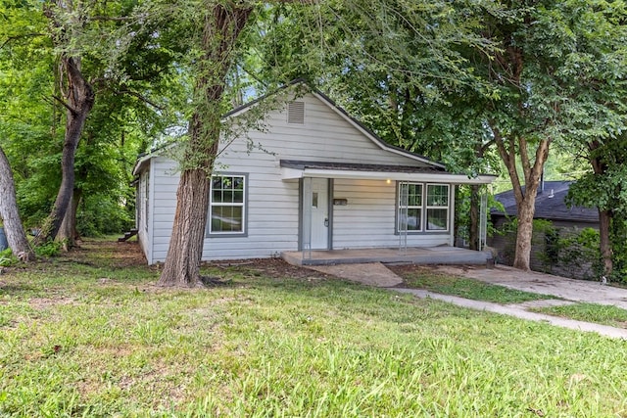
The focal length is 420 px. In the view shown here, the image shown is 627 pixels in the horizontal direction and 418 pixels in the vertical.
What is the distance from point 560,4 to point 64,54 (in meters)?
10.6

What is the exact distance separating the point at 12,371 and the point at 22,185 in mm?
12924

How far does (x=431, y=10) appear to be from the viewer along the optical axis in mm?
6750

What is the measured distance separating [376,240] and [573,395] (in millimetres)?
9674

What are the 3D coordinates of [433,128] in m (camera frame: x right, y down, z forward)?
(2.93, -1.96, 10.30)

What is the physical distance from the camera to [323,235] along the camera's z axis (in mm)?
12180

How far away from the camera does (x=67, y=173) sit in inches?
420

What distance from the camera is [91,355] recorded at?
3516 millimetres

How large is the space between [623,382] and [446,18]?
656cm

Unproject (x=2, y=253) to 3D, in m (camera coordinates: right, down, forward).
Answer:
(-5.89, 0.84, 7.98)

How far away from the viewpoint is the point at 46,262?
28.8 ft

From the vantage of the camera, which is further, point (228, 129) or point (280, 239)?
point (280, 239)

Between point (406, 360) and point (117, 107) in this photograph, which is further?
point (117, 107)

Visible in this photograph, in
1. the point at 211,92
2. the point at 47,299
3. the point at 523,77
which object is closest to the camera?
the point at 47,299

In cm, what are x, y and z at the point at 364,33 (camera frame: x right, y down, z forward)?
(92, -314, 753)

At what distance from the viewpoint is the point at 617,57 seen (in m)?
8.59

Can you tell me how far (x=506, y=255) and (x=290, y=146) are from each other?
969 cm

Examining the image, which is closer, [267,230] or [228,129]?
[228,129]

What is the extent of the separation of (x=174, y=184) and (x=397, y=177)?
5817 millimetres

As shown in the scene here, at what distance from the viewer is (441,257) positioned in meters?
11.9

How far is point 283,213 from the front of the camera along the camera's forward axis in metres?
11.7

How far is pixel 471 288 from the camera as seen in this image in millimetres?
8438

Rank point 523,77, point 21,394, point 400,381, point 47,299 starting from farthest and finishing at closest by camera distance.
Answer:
point 523,77
point 47,299
point 400,381
point 21,394
